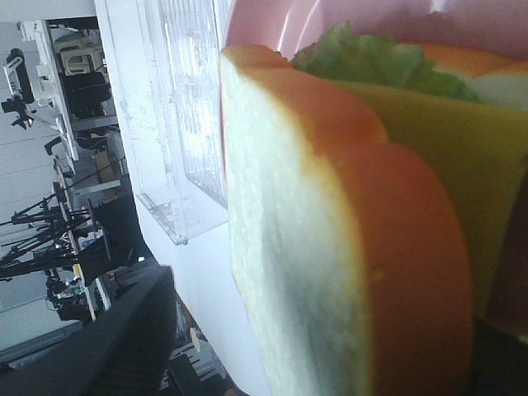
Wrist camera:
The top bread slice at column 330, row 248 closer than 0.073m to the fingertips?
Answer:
yes
